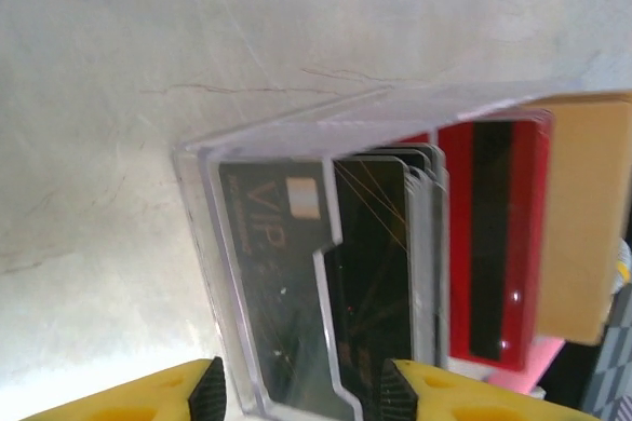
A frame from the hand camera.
the red VIP credit card at pixel <497, 154> left-right relation to gripper ... right
estimated depth of the red VIP credit card at pixel <497, 154> (cm) ... 12.0
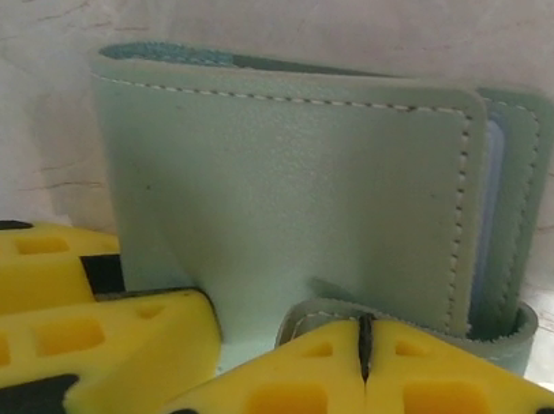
estimated depth of the sage-green soft bifold card holder at pixel <310, 194> (cm) ... 8.7
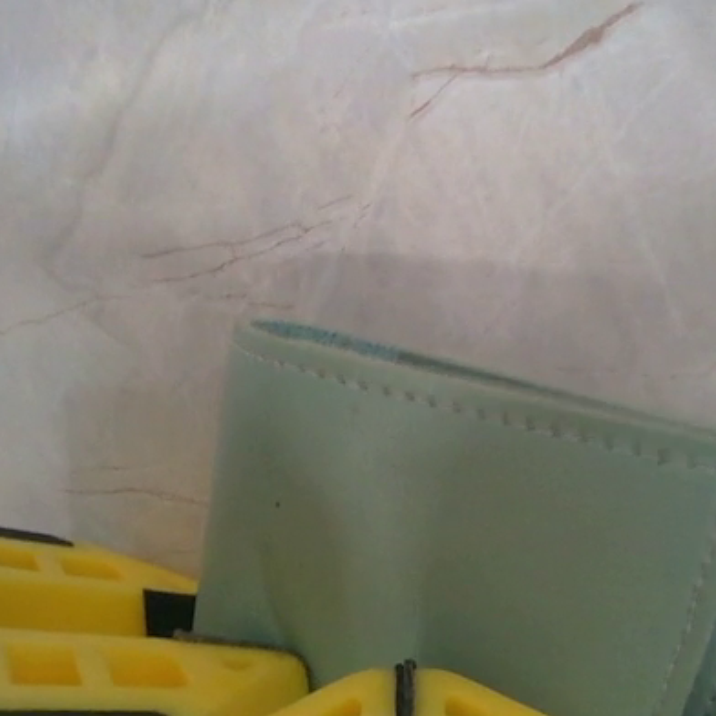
estimated depth of the sage-green soft bifold card holder at pixel <574, 552> (cm) ... 9.1
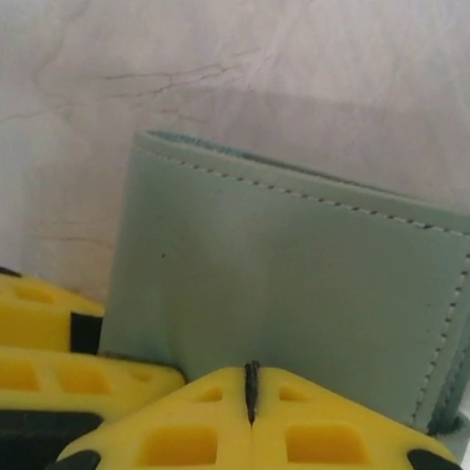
estimated depth of the sage-green soft bifold card holder at pixel <362, 288> (cm) ... 8.6
